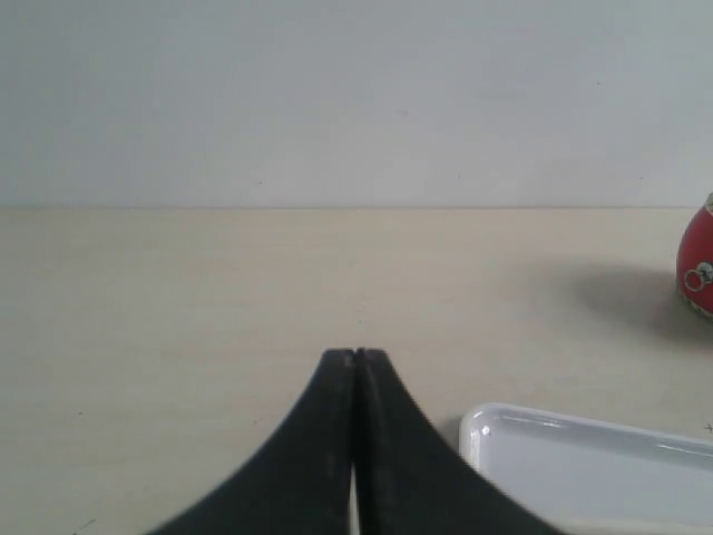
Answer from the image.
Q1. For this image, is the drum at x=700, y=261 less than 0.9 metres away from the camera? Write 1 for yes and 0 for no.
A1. 1

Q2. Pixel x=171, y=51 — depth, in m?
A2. Depth: 0.586 metres.

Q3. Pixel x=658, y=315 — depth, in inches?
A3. 20.3 inches, roughly.

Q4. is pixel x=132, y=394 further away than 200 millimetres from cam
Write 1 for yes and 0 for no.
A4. 1

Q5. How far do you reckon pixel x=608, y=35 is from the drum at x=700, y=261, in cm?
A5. I get 28.5 centimetres.

